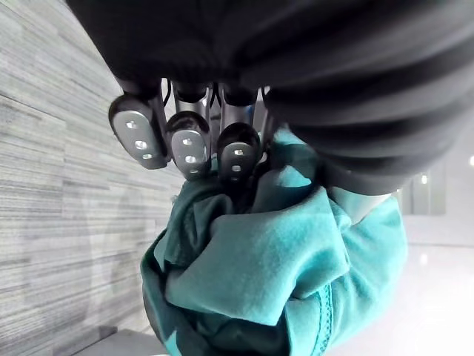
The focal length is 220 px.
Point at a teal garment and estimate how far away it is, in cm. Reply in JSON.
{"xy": [265, 270], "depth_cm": 10.0}
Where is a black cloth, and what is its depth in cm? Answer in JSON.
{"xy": [369, 78], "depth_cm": 4.9}
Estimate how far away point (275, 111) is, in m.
0.078
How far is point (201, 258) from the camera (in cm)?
11.6
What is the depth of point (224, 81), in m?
0.078
